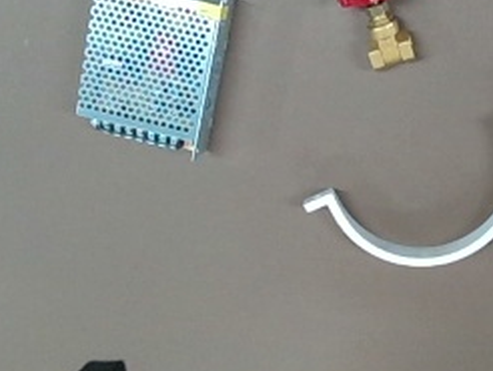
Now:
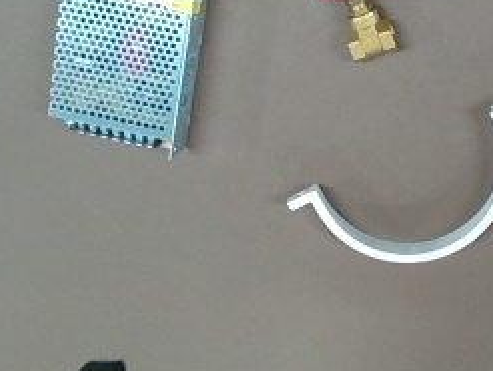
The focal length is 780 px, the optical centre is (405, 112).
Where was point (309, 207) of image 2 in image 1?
[325, 210]
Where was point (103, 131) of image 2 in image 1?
[127, 131]
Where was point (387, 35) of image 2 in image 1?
[406, 45]
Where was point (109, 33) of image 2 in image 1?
[138, 36]
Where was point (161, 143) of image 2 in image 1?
[183, 144]
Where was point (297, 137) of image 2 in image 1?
[315, 142]
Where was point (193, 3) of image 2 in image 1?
[220, 9]
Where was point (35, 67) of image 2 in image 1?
[62, 67]
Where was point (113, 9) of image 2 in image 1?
[143, 13]
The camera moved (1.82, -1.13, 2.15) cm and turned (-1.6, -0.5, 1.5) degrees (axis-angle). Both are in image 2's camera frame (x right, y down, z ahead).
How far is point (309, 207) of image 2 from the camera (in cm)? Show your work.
In image 1: (325, 210)
Lens distortion: small
With the camera's turn undone = (325, 210) rotated by (1.6, 0.5, -1.5) degrees = (334, 190)
Parallax in x = 334 - 309 = 25 px
Pixels from centre = 334 - 405 = -71 px
Depth = (focal length * move right - pixels from centre * move ahead) / parallax = (780 * 1.82 - (-71) * 2.15) / 25 = (1419.6 - (-152.65)) / 25 = 1572.25 / 25 = 62.9 cm
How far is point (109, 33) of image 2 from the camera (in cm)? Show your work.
In image 1: (138, 36)
Lens distortion: small
With the camera's turn undone = (138, 36) rotated by (1.6, 0.5, -1.5) degrees = (143, 21)
Parallax in x = 143 - 109 = 34 px
Pixels from centre = 143 - 405 = -262 px
Depth = (focal length * move right - pixels from centre * move ahead) / parallax = (780 * 1.82 - (-262) * 2.15) / 34 = (1419.6 - (-563.3)) / 34 = 1982.9 / 34 = 58.3 cm
